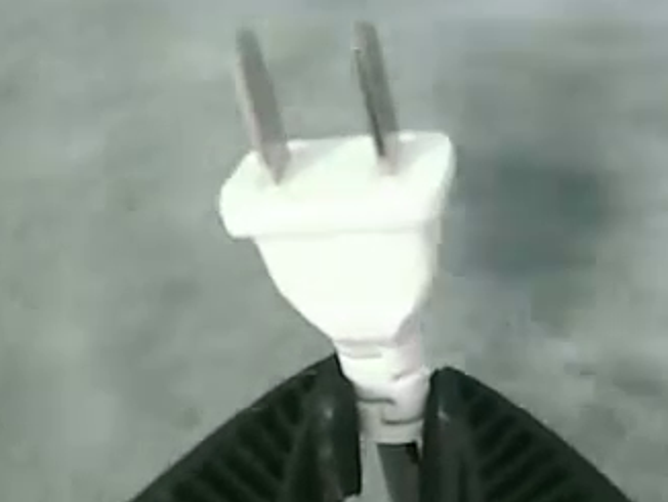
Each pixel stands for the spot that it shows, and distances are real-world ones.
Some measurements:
Q: distance between the spot at (570,246) and the spot at (398,17)?
40 mm
Tell me the distance from the camera to the spot at (144,435).
169 mm
Of the spot at (546,85) and the spot at (37,50), which sits deeper in the scene?
The spot at (37,50)
The spot at (398,17) — depth?
124 mm
How far off is the spot at (621,5) from whoever took this picture?
115 mm
